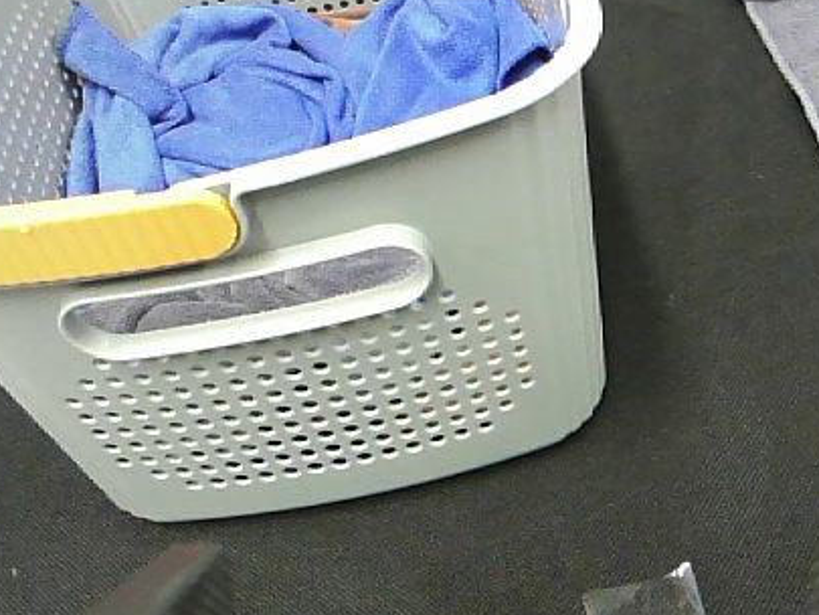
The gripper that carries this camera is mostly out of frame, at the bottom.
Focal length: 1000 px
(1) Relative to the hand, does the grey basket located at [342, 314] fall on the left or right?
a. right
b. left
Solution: b
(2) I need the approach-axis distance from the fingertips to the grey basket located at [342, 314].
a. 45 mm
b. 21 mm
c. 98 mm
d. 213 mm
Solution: d
